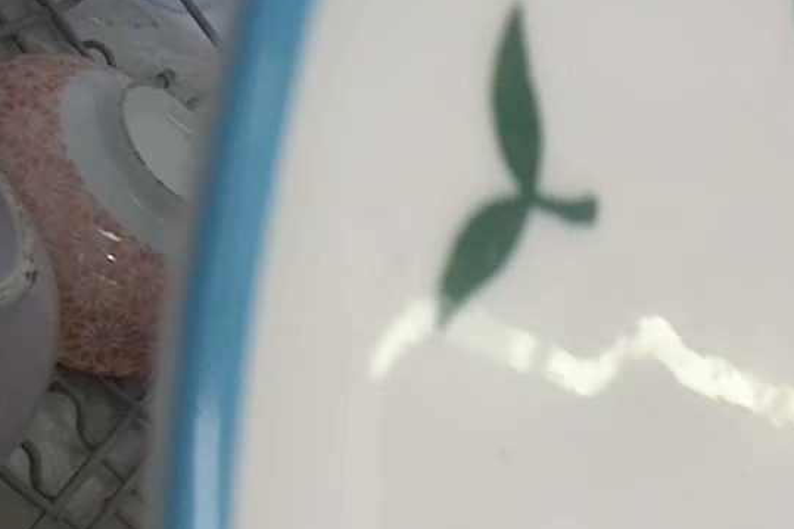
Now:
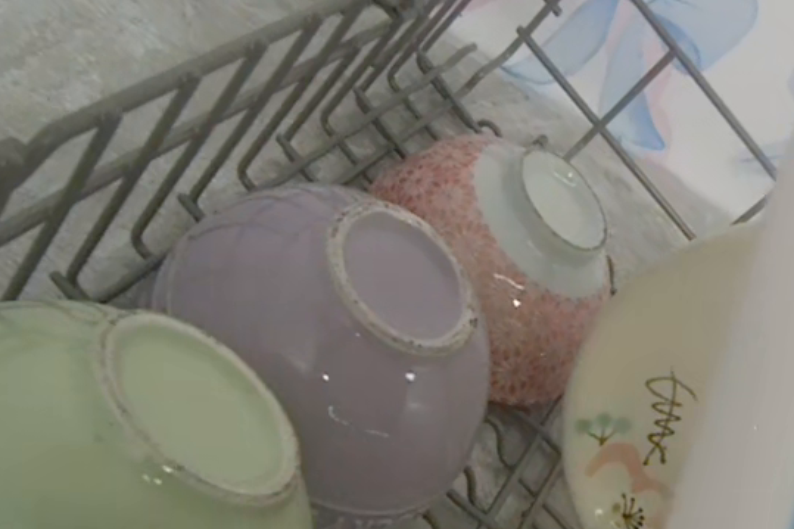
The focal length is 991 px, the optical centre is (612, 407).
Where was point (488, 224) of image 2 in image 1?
[74, 162]
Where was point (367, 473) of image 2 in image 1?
out of view
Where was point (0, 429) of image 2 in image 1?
out of view
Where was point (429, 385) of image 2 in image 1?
out of view
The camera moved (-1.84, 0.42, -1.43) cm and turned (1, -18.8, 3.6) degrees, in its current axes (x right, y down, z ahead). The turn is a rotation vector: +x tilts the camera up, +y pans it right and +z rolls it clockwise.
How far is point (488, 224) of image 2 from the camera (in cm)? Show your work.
Same point in image 1: (74, 162)
Lens distortion: small, but non-square pixels can throw off triangulation
Depth by eye: about 38.0 cm
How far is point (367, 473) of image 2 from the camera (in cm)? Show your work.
Same point in image 1: out of view, so can't triangulate
Depth by eye: about 28.9 cm
